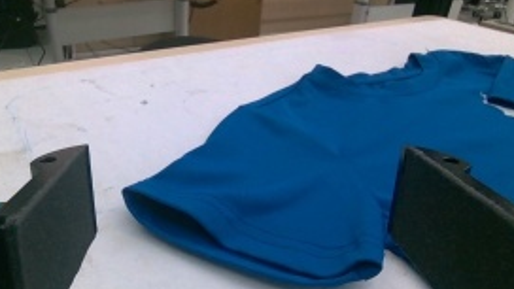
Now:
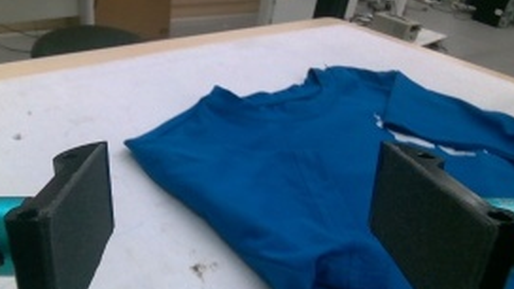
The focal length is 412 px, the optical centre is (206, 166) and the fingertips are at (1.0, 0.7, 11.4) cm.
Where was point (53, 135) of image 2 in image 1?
[174, 101]
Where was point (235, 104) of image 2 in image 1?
[336, 81]
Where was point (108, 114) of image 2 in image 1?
[219, 88]
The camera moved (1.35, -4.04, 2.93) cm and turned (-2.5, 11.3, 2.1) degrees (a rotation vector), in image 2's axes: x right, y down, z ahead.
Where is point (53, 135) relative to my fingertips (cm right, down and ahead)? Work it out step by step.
Same point in image 1: (174, 101)
Lens distortion: small
Corrected for the turn = (174, 101) rotated by (2.5, -11.3, -2.1) degrees = (86, 82)
Parallax in y = 82 - 135 = -53 px
Pixels from centre = 82 - 166 = -84 px
Depth = (focal length * move down - pixels from centre * move ahead) / parallax = (412 * (-4.04) - (-84) * 2.93) / (-53) = (-1664.48 - (-246.12)) / (-53) = -1418.36 / (-53) = 26.8 cm
Right of the camera = (x - centre x) * depth / focal length = (53 - 206) * 26.8 / 412 = -10.0 cm
Down from the camera = (y - centre y) * depth / focal length = (135 - 166) * 26.8 / 412 = -2.0 cm
Offset = (right, down, depth) - fingertips = (-10.0, -2.0, 26.8) - (1.0, 0.7, 11.4) = (-11.0, -2.7, 15.4) cm
Between the fingers? no
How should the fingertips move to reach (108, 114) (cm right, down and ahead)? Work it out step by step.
Same point in image 1: (219, 88)
Lens distortion: small
Corrected for the turn = (219, 88) rotated by (2.5, -11.3, -2.1) degrees = (134, 69)
Parallax in y = 69 - 114 = -45 px
Pixels from centre = 69 - 166 = -97 px
Depth = (focal length * move down - pixels from centre * move ahead) / parallax = (412 * (-4.04) - (-97) * 2.93) / (-45) = (-1664.48 - (-284.21)) / (-45) = -1380.27 / (-45) = 30.7 cm
Right of the camera = (x - centre x) * depth / focal length = (108 - 206) * 30.7 / 412 = -7.3 cm
Down from the camera = (y - centre y) * depth / focal length = (114 - 166) * 30.7 / 412 = -3.9 cm
Offset = (right, down, depth) - fingertips = (-7.3, -3.9, 30.7) - (1.0, 0.7, 11.4) = (-8.3, -4.6, 19.3) cm
Between the fingers? no
